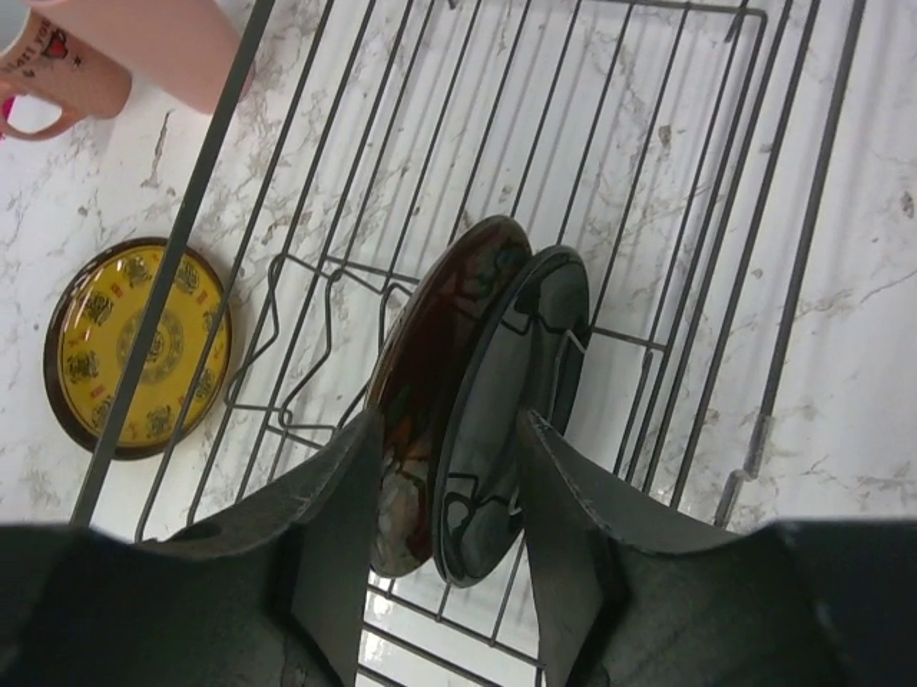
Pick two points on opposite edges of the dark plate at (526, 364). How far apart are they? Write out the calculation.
Physical size ≈ 14.1 cm
Opposite edges: (448, 580), (572, 249)
Size in pixels = √((572 − 448)² + (580 − 249)²) = 353 px
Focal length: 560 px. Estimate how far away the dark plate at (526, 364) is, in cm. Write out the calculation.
Distance from the camera = focal length × physical size / size in pixels = 560 × 14.1 / 353 = 22.4 cm
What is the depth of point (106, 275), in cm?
39.4
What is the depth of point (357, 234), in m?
0.363
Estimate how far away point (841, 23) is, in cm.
31.0
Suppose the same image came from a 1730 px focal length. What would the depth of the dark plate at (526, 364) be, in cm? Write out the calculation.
Distance from the camera = focal length × physical size / size in pixels = 1730 × 14.1 / 353 = 69.1 cm
